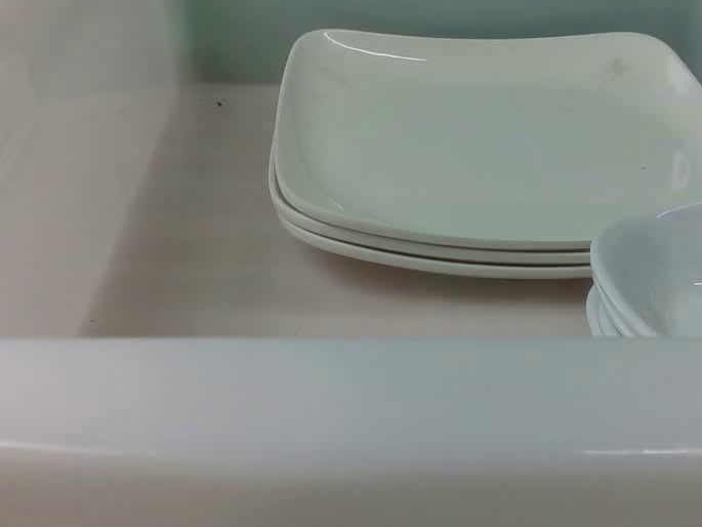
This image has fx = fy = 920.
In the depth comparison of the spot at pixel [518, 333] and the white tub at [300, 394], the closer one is the white tub at [300, 394].
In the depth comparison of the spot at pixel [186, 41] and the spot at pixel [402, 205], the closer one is the spot at pixel [402, 205].
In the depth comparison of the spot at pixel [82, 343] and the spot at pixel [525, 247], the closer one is the spot at pixel [82, 343].
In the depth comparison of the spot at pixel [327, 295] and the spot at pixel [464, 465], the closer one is the spot at pixel [464, 465].
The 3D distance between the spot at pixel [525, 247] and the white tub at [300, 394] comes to 264 millimetres.
